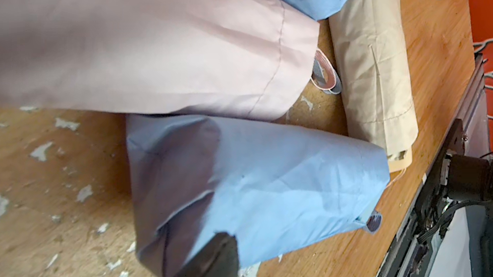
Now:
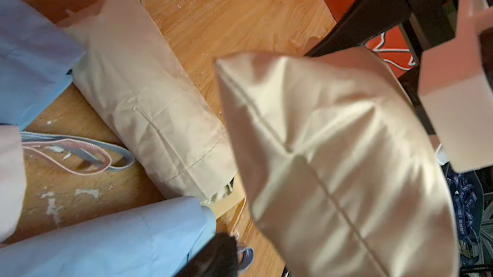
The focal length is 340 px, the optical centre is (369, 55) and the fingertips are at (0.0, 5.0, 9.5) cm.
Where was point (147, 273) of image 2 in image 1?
[353, 202]
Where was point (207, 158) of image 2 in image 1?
[401, 118]
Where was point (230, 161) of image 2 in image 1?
[413, 130]
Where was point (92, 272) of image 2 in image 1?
[333, 181]
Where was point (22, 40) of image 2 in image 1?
out of view
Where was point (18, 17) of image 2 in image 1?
out of view
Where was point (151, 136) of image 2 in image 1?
[369, 77]
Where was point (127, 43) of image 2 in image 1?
out of view
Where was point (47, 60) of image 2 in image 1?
out of view
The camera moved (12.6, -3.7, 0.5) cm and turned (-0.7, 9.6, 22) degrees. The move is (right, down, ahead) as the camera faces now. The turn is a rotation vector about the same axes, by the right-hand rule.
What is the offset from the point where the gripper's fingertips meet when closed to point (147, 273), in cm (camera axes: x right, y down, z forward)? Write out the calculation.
In image 1: (353, 202)
Lens distortion: small
Corrected for the turn = (353, 202) rotated by (0.7, -9.6, -22) degrees = (353, 204)
Disparity in x = 353 - 147 = 206 px
Pixels from centre = 353 - 369 = -16 px
Depth = (focal length · move right - pixels from centre · move ahead) / disparity = (340 · 12.6 - (-16) · 0.5) / 206 = (4284 - (-8)) / 206 = 4292 / 206 = 20.8 cm
Right of the camera ≈ -13.7 cm
Down from the camera ≈ 12.5 cm
Offset = (right, down, depth) - fingertips = (-13.7, 12.5, 20.8) - (0.0, 5.0, 9.5) = (-13.7, 7.5, 11.3) cm
Between the fingers? no
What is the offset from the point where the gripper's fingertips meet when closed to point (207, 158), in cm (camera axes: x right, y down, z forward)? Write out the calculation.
In image 1: (401, 118)
Lens distortion: small
Corrected for the turn = (401, 118) rotated by (0.7, -9.6, -22) degrees = (366, 108)
Disparity in x = 366 - 207 = 159 px
Pixels from centre = 366 - 369 = -3 px
Depth = (focal length · move right - pixels from centre · move ahead) / disparity = (340 · 12.6 - (-3) · 0.5) / 159 = (4284 - (-1.5)) / 159 = 4285.5 / 159 = 27.0 cm
Right of the camera ≈ -12.9 cm
Down from the camera ≈ 7.7 cm
Offset = (right, down, depth) - fingertips = (-12.9, 7.7, 27.0) - (0.0, 5.0, 9.5) = (-12.9, 2.7, 17.5) cm
Between the fingers? no
